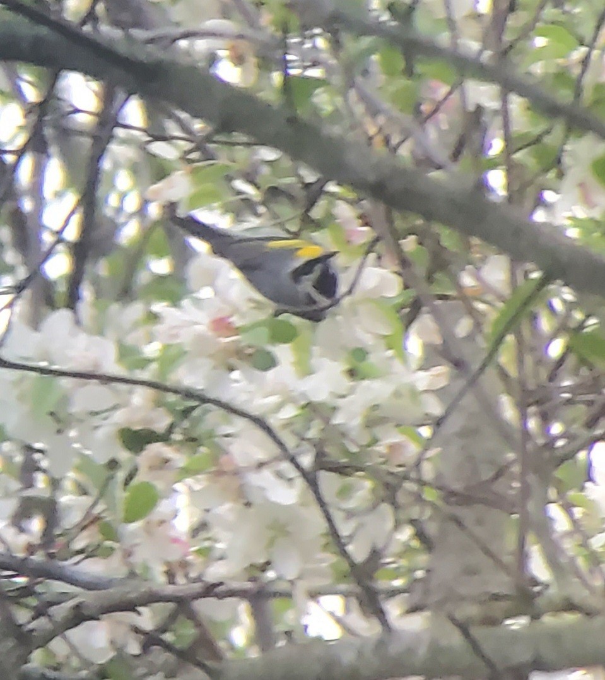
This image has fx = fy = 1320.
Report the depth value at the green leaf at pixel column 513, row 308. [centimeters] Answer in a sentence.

Measured from the camera, the green leaf at pixel column 513, row 308 is 67.5 cm away.

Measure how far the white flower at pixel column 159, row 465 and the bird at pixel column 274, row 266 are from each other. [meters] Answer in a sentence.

Measured in 3D, the distance from the white flower at pixel column 159, row 465 to the bird at pixel column 274, row 266 is 0.151 m.

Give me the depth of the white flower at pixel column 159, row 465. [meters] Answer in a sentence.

In camera coordinates, the white flower at pixel column 159, row 465 has a depth of 0.776 m.

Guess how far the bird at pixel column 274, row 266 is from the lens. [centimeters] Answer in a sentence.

From the viewpoint of this photo, the bird at pixel column 274, row 266 is 83.9 cm away.

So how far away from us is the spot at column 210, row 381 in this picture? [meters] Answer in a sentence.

From the viewpoint of this photo, the spot at column 210, row 381 is 0.759 m away.

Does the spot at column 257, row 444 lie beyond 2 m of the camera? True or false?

False

